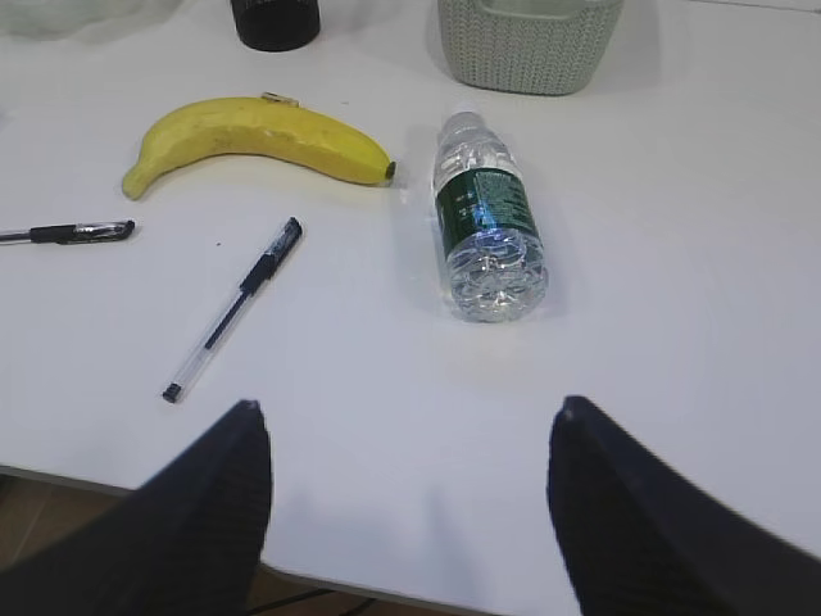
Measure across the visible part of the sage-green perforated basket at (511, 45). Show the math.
True span: about 13.0 cm
Opposite edges: (444, 47), (606, 47)
Span in the image = 606 - 444 = 162 px
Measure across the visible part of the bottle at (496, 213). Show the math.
True span: about 5.5 cm
Opposite edges: (440, 223), (529, 208)
Span in the image = sqrt((529 - 440)^2 + (223 - 208)^2) = 90 px
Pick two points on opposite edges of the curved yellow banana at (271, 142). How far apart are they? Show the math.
True span: about 16.3 cm
Opposite edges: (142, 151), (367, 136)
Span in the image = sqrt((367 - 142)^2 + (151 - 136)^2) = 225 px
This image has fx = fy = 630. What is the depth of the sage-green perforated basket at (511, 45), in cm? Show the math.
Distance = focal length * true span / span in the image = 630 * 13.0 / 162 = 50.6 cm
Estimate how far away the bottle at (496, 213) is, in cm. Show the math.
Distance = focal length * true span / span in the image = 630 * 5.5 / 90 = 38.5 cm
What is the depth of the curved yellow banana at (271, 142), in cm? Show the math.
Distance = focal length * true span / span in the image = 630 * 16.3 / 225 = 45.6 cm
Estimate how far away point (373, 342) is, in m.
0.388
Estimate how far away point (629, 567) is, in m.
0.084
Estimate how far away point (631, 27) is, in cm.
60.9
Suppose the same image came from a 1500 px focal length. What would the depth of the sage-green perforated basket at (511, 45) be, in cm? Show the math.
Distance = focal length * true span / span in the image = 1500 * 13.0 / 162 = 120.4 cm
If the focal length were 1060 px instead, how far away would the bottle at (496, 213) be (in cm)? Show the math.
Distance = focal length * true span / span in the image = 1060 * 5.5 / 90 = 64.8 cm
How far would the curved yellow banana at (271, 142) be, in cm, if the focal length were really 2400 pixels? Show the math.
Distance = focal length * true span / span in the image = 2400 * 16.3 / 225 = 173.9 cm
